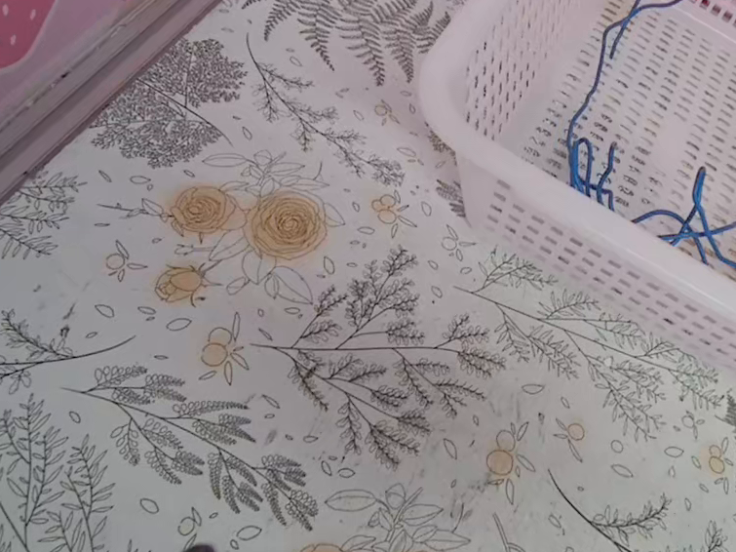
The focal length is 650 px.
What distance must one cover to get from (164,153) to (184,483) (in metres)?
0.158

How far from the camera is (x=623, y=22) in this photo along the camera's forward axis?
1.493ft

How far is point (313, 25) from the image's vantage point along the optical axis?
0.430 m

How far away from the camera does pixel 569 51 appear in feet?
1.424

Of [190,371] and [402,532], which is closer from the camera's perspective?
[402,532]

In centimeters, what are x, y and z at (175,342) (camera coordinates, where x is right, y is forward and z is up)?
(-7.9, 33.3, -2.6)

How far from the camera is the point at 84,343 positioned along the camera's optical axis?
1.083ft

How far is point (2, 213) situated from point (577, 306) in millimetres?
279

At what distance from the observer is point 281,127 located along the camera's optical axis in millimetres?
392

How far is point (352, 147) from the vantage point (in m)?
0.390

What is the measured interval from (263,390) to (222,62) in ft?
0.617

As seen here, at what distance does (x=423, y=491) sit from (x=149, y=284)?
6.09 inches

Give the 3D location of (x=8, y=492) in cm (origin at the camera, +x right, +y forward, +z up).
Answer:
(-12.8, 30.3, -7.3)

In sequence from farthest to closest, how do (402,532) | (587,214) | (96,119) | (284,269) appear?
(96,119)
(284,269)
(402,532)
(587,214)

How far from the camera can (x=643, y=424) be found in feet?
1.062

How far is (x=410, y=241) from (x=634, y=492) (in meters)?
0.167

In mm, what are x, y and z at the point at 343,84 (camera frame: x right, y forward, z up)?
(-12, 411, 110)

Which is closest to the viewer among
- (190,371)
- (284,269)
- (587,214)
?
(587,214)

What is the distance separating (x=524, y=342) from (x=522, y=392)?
0.99 inches

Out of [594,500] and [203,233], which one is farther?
[203,233]

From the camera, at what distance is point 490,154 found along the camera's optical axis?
263 millimetres

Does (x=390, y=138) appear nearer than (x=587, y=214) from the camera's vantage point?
No

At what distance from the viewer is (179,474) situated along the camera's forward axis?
0.307 meters
